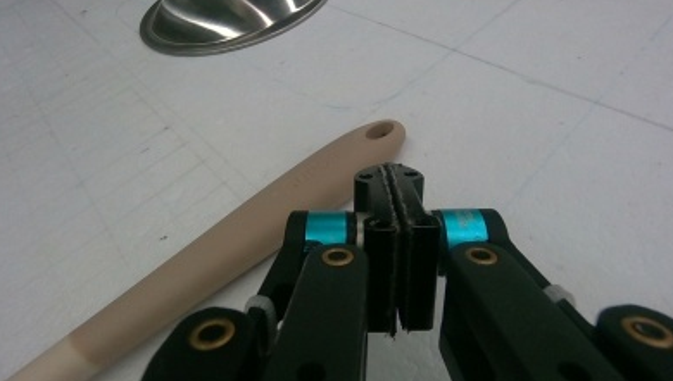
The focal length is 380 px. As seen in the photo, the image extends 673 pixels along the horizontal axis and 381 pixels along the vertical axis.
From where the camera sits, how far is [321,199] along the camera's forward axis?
0.128 m

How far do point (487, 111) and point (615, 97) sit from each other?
53mm

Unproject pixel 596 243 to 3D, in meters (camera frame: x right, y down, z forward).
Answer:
(0.083, 0.017, 0.117)

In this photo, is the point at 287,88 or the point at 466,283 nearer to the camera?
the point at 466,283

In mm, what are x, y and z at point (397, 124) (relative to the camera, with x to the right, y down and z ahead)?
(24, -26, 147)

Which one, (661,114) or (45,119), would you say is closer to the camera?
(661,114)

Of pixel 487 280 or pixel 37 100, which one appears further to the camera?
pixel 37 100

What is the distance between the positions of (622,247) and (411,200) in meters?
0.081

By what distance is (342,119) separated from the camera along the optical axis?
0.172m

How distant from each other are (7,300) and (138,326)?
7.5 cm

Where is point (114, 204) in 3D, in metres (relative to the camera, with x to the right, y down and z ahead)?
(-0.095, 0.006, 0.163)

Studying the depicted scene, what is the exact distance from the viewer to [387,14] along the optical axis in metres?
0.224

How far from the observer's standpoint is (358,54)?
0.665 feet

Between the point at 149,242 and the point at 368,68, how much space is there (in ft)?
0.430

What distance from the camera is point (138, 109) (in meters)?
0.207

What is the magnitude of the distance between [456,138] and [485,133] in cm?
1.2

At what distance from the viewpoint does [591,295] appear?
4.27 inches

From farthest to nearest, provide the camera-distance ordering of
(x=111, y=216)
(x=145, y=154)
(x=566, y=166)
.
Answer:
(x=145, y=154) > (x=111, y=216) > (x=566, y=166)

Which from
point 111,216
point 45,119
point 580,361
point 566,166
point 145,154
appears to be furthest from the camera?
point 45,119

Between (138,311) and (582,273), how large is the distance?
0.131 metres

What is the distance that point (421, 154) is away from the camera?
152 millimetres

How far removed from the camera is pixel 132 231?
0.152 m

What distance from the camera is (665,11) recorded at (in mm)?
183
